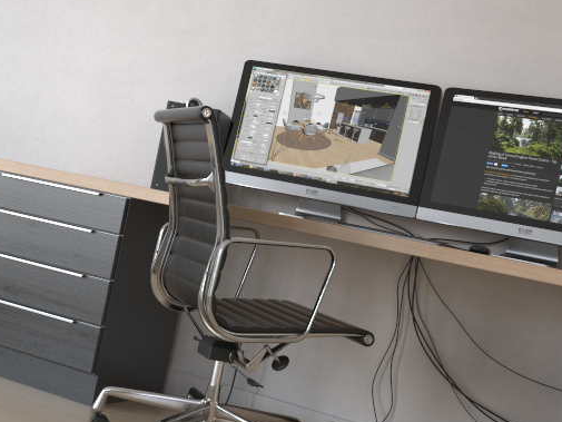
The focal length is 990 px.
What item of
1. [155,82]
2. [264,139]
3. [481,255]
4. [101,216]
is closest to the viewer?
[481,255]

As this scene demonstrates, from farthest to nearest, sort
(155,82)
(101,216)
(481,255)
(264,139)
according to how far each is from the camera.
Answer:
1. (155,82)
2. (264,139)
3. (101,216)
4. (481,255)

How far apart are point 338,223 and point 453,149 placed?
19.9 inches

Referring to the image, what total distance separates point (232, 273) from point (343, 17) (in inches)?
40.8

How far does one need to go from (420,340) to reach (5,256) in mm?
1451

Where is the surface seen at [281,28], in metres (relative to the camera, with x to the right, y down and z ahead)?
(0.00, -0.69, 3.73)

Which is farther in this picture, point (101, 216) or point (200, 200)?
point (101, 216)

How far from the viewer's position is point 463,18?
3.49 metres

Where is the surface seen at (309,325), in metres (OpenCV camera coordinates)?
(0.08, 0.31, 2.71)

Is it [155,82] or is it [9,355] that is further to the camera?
[155,82]

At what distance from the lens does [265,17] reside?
12.3 ft

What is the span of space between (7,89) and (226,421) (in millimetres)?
2012

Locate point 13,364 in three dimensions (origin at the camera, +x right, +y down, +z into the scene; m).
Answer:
(-0.93, 0.54, 3.39)

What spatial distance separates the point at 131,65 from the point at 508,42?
1472mm

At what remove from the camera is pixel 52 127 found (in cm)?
407

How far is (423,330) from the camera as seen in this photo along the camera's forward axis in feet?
11.3

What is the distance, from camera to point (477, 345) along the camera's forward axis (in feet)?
11.0

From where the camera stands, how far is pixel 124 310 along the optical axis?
3.34 meters

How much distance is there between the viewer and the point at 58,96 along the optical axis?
408 cm

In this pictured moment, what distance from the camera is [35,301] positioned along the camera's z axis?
3.33 m

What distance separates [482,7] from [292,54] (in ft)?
2.31

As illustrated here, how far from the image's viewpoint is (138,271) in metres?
3.39

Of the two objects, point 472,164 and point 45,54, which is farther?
point 45,54
